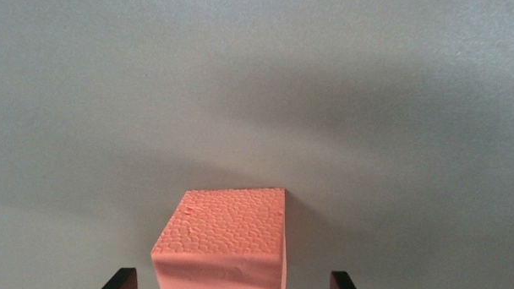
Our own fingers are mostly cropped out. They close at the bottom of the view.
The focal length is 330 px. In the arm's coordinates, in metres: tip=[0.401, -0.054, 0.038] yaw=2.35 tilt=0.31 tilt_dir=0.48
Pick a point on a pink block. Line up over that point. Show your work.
Pink block: pixel (219, 253)
Going straight down, the gripper lands at: (234, 288)
Gap right in the image ≈ -0.004 m
Gap up in the image ≈ 0.028 m
Image right, in the arm's axes = (cos(yaw), sin(yaw)) = (cos(2.35), sin(2.35)) = (-0.703, 0.711)
Image up, in the arm's axes = (-sin(yaw), cos(yaw)) = (-0.711, -0.703)
Move = gap right × image right + gap up × image up = -0.004 × (-0.703, 0.711) + 0.028 × (-0.711, -0.703) = (-0.017, -0.023) m
New position = tip + move = (0.401, -0.054) + (-0.017, -0.023) = (0.384, -0.077) m
Length of the move = √((-0.017)² + (-0.023)²) = 0.029 m
Lined up to begin with (within 0.02 m)? 0.029 ≥ 0.02, so no
